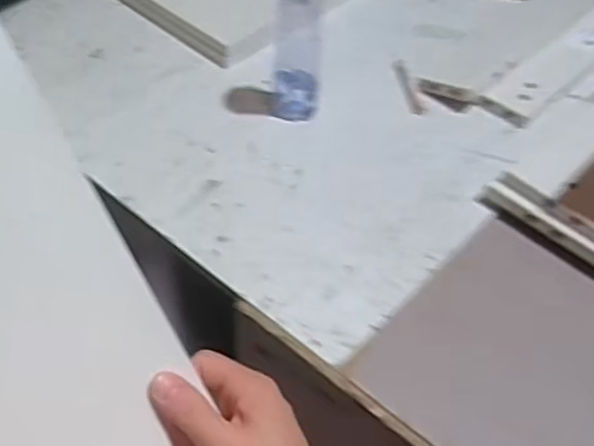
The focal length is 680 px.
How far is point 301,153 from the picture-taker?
0.88m

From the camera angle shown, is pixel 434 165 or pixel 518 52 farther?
pixel 518 52

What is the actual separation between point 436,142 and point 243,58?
0.31 meters

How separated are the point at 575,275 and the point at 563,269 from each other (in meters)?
0.01

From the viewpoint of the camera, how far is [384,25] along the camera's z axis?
106.6 cm

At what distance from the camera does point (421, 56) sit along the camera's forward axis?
1.01 meters

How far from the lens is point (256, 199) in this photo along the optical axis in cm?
81.8

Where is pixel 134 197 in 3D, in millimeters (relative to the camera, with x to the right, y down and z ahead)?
(-198, -31, 804)

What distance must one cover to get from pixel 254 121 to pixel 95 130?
211 millimetres

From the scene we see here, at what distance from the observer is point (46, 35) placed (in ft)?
3.29

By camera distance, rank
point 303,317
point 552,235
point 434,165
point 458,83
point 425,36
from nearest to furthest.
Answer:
point 303,317, point 552,235, point 434,165, point 458,83, point 425,36

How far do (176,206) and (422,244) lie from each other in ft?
0.94

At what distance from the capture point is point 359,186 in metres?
0.85

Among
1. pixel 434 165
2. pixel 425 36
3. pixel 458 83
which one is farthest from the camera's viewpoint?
pixel 425 36

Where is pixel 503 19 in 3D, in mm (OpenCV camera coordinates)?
(295, -296, 1068)

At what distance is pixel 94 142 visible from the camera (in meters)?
0.86

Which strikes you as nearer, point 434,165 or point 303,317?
point 303,317

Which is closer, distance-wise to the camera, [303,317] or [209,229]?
[303,317]

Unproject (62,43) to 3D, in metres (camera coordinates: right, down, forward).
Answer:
(-0.350, -0.264, 0.990)

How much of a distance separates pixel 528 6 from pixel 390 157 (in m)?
0.39

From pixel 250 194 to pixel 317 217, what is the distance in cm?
8.7

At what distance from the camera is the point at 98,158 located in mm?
840

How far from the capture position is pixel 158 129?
897 mm
